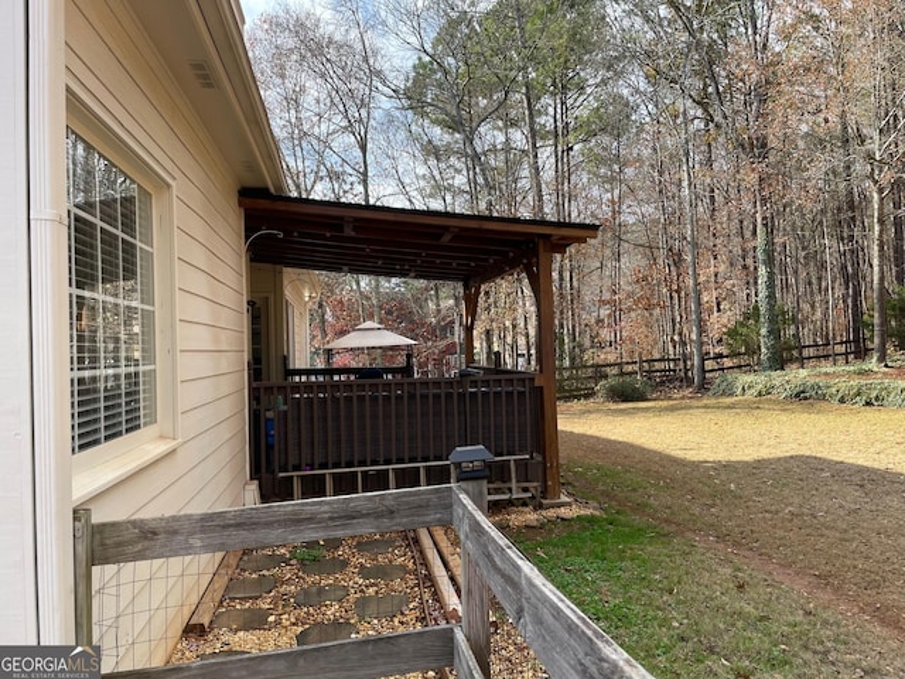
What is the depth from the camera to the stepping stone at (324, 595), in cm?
345.5
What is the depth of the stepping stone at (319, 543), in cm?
441.8
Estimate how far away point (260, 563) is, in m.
4.04
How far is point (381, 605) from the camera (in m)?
3.31
